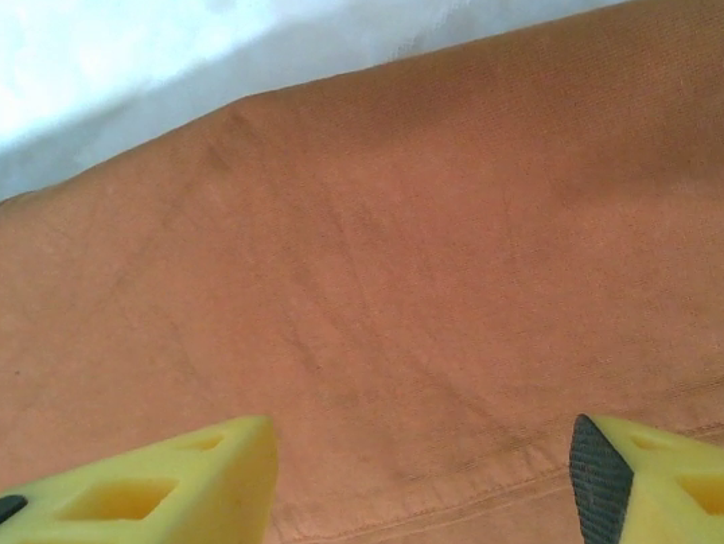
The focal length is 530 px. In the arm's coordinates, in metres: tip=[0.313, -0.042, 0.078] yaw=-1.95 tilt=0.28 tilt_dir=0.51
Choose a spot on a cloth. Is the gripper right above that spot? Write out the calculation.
Cloth: pixel (421, 259)
Where the gripper would land: (474, 299)
Gap right in the picture ≈ -0.017 m
Gap up in the picture ≈ 0.012 m
Picture right, in the arm's axes = (cos(yaw), sin(yaw)) = (cos(-1.95), sin(-1.95)) = (-0.370, -0.929)
Picture up, in the arm's axes = (-sin(yaw), cos(yaw)) = (0.929, -0.370)
Move = gap right × picture right + gap up × picture up = -0.017 × (-0.370, -0.929) + 0.012 × (0.929, -0.370) = (0.017, 0.011) m
Goal = tip + move = (0.313, -0.042) + (0.017, 0.011) = (0.330, -0.031) m
Distance to move = √(0.017² + 0.011²) = 0.02025 m
Lined up (within 0.02 m)? 0.02025 ≥ 0.02, so no
